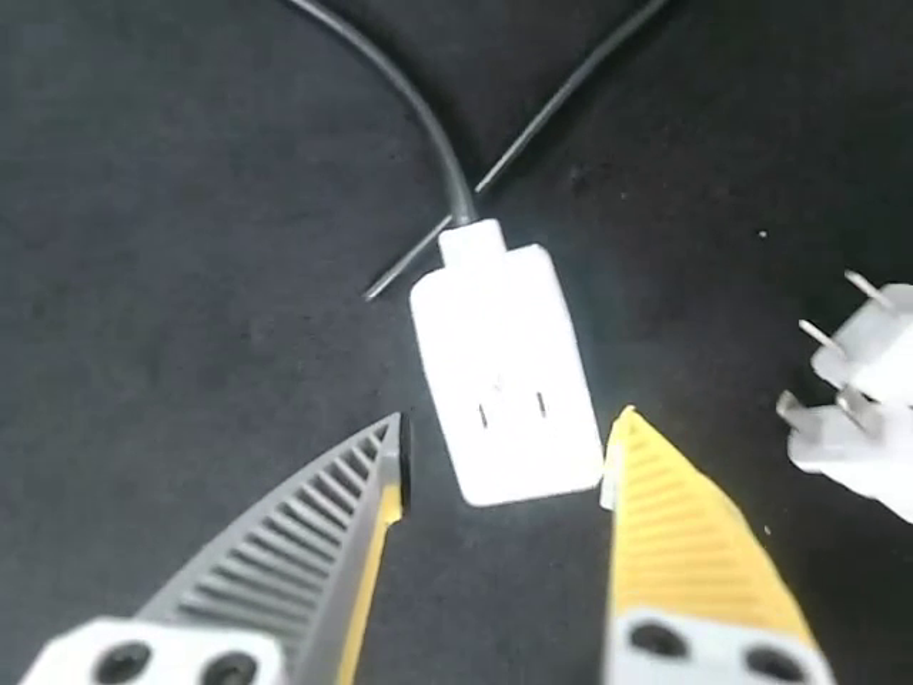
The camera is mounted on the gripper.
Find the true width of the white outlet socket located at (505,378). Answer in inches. 1.1 in.
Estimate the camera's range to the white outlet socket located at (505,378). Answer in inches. 4.6 in.
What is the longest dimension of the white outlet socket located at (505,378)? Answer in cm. 5.3 cm.
